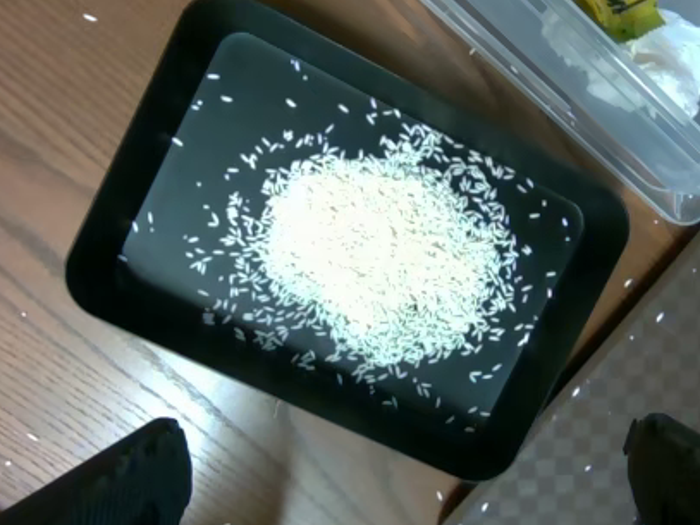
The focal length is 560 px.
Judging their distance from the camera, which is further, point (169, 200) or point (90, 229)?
point (169, 200)

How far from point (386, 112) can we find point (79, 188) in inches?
7.35

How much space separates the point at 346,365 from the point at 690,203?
24.1cm

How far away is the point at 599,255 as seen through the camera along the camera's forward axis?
0.324 m

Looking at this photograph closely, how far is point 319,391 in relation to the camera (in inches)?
13.77

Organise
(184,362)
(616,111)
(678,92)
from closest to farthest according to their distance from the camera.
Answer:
(678,92) < (616,111) < (184,362)

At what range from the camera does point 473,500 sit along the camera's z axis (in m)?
0.357

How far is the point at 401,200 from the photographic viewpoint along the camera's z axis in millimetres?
340

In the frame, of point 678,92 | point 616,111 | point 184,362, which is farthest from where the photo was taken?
point 184,362

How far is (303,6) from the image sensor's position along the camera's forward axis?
331 millimetres

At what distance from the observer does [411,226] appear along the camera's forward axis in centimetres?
34.2

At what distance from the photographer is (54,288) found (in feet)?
1.152

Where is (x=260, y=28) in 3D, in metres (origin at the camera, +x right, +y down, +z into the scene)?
(-0.051, -0.136, 0.326)

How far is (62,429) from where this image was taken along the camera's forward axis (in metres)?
0.361

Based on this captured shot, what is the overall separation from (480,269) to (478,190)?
0.049 metres

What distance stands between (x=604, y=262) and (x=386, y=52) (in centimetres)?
18.1

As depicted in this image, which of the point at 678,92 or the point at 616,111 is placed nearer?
the point at 678,92

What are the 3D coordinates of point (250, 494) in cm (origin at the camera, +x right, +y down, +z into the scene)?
(-6.2, 14.7, 36.5)

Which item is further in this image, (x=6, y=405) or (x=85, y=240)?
(x=6, y=405)

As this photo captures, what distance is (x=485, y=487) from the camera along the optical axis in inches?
14.07

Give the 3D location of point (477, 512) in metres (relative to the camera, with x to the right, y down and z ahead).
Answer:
(0.084, 0.163, 0.362)

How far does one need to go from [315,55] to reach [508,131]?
4.75 inches

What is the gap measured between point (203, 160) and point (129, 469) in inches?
10.82
